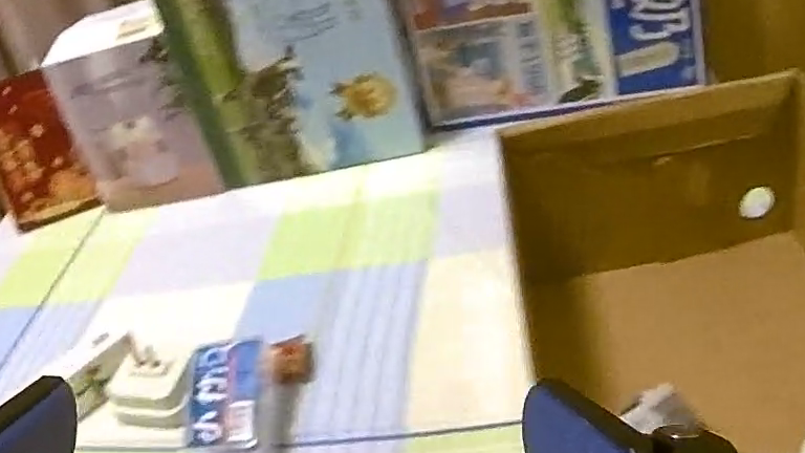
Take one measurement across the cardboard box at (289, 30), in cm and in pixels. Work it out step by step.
Actual size ≈ 20.0 cm
Edge pixels: (176, 66), (388, 0)
Apparent size = √((388 - 176)² + (66 - 0)²) = 222 px
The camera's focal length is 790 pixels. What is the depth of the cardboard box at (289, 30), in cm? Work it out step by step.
Distance from the camera = focal length × actual size / apparent size = 790 × 20.0 / 222 = 71.2 cm
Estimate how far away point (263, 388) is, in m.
0.489
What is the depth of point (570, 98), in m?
0.703
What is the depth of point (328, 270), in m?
0.628
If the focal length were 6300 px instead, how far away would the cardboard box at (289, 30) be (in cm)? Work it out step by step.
Distance from the camera = focal length × actual size / apparent size = 6300 × 20.0 / 222 = 567.6 cm
